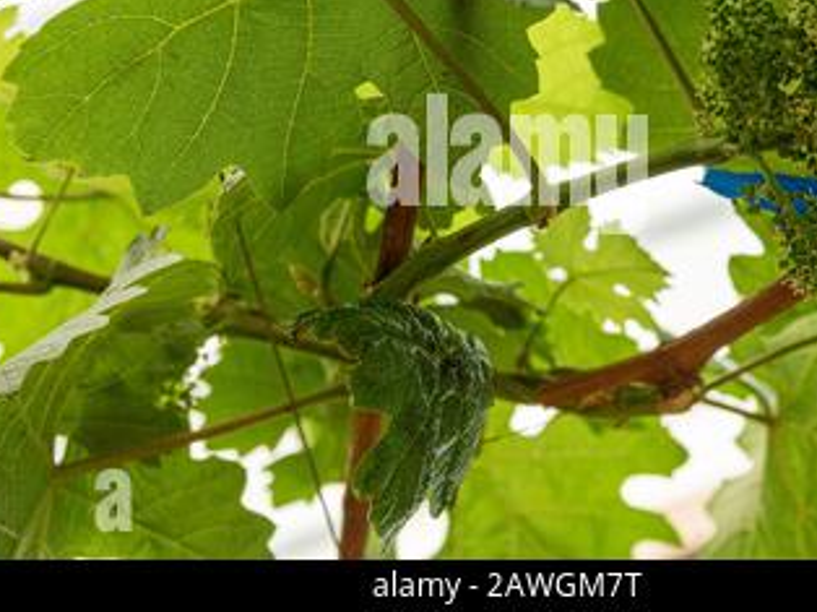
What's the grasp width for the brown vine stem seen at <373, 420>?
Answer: 0.3 inches
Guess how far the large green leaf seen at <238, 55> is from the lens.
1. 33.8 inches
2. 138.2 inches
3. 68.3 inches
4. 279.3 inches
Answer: 1
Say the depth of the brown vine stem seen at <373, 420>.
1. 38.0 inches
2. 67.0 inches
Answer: 1
